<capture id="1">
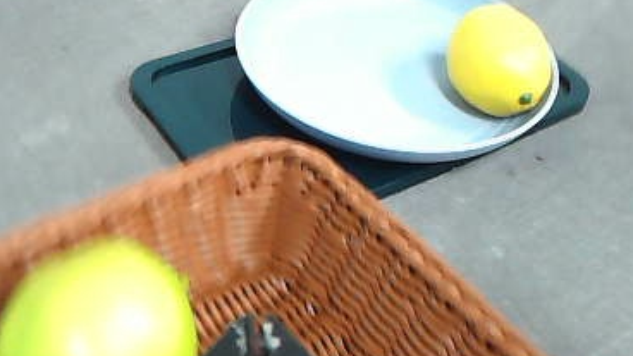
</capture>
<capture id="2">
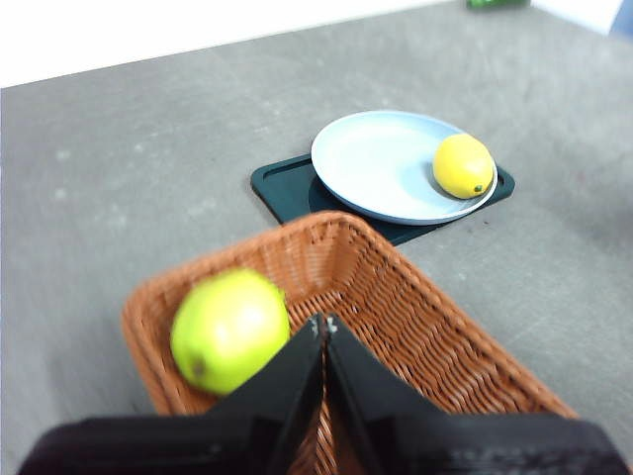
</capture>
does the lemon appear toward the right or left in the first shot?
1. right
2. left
1.
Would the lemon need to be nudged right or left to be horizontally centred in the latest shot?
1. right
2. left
2.
